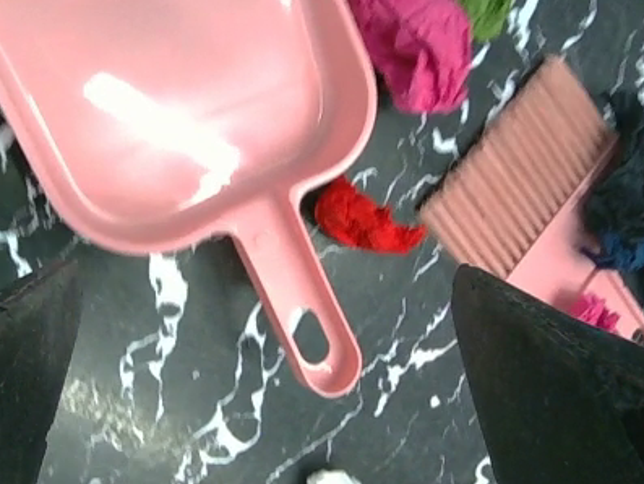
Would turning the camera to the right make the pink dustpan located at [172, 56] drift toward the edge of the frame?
yes
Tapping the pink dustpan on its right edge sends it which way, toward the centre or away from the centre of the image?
away from the centre
